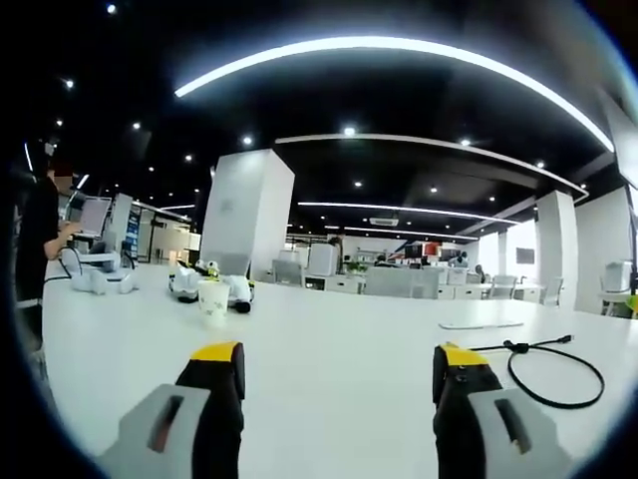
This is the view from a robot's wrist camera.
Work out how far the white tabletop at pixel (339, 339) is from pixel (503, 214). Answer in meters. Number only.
6.41
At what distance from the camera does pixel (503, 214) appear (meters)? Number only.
4.53
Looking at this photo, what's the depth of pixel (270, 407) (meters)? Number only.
0.15
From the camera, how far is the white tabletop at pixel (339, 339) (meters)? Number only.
0.39
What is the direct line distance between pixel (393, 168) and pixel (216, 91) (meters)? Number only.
3.31
